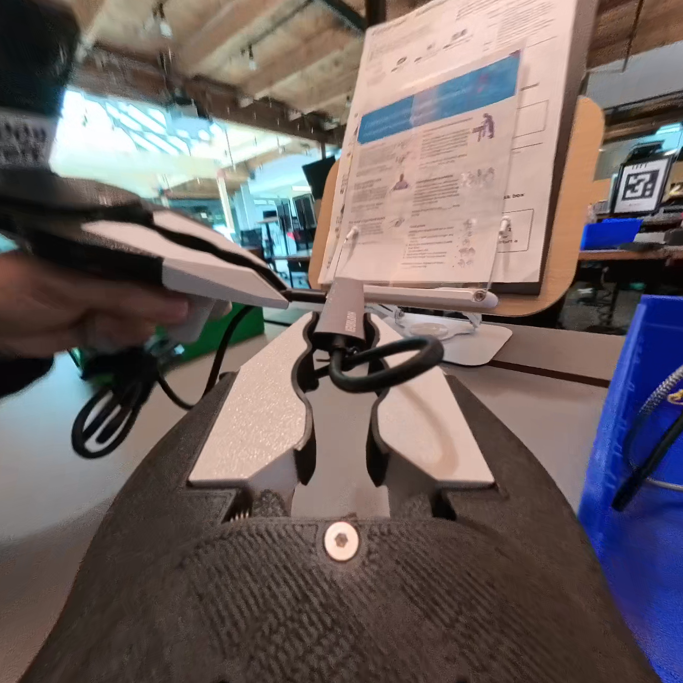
Query: Which is the closer of the two, point <252, 32> or point <105, 230>?
A) point <252, 32>
B) point <105, 230>
Result: B)
Query: Determine whether point <666, 373> or point <180, 0> is closer to the camera.
A) point <666, 373>
B) point <180, 0>
Result: A)
Query: Say which is more distant from the camera: point <658, 170> or point <19, 213>.
A) point <658, 170>
B) point <19, 213>
Result: A)
Query: From where this photo was taken, how far away is point <58, 111>?
A) 7.4 cm
B) 1.7 cm
C) 3.6 cm
D) 15.4 cm
Result: D)
